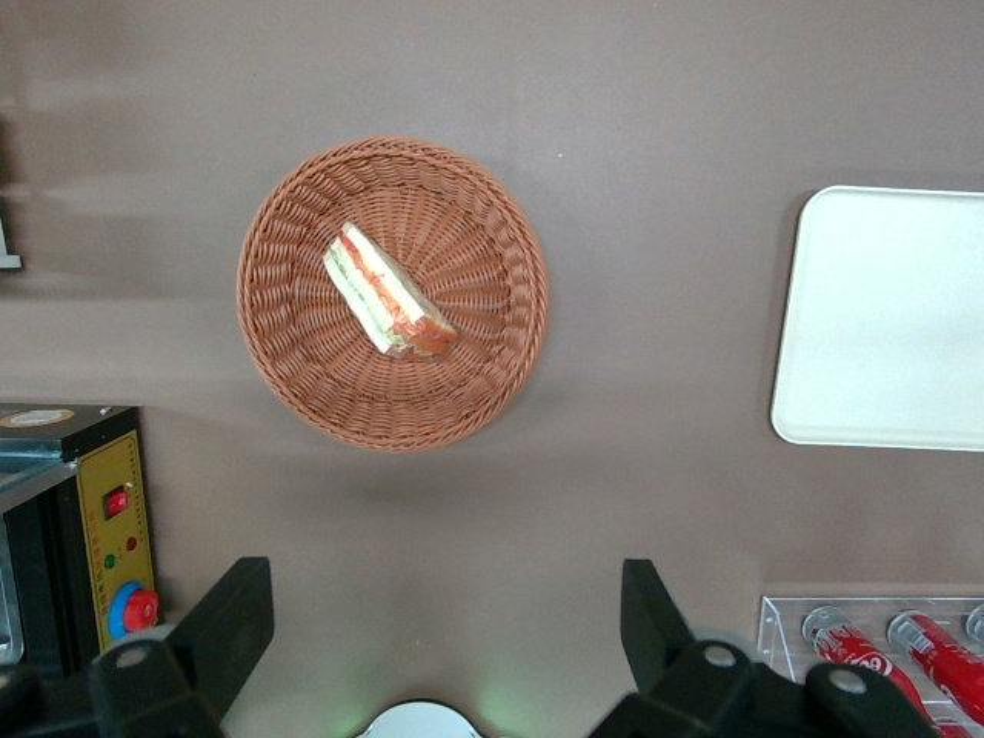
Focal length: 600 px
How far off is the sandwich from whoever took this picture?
20.0 inches

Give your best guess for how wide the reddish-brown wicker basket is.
11.5 inches

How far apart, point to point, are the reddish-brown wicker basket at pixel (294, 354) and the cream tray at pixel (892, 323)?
24.3 inches

